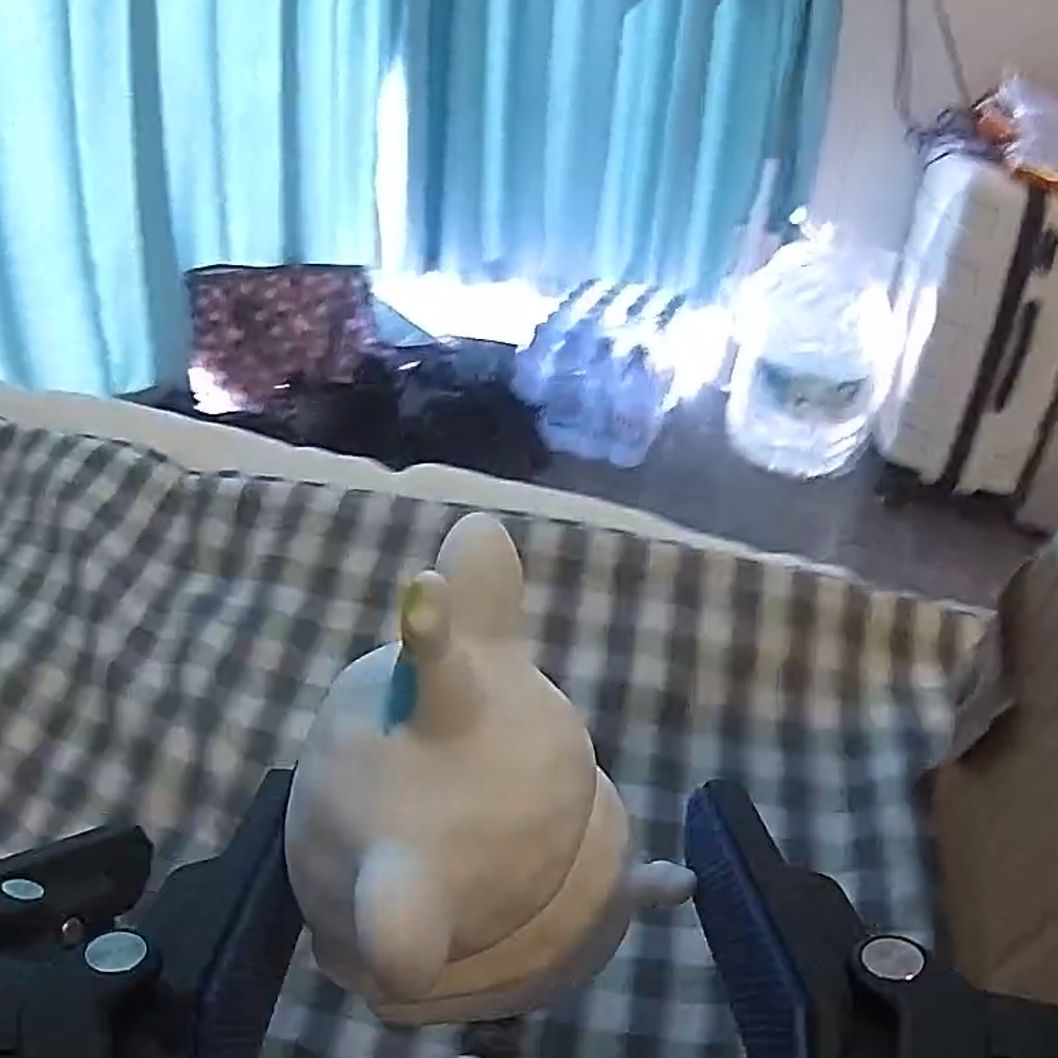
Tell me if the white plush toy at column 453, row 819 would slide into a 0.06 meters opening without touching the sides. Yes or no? yes
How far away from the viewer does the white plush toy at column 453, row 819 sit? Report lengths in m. It's roughly 0.09 meters from the lens.
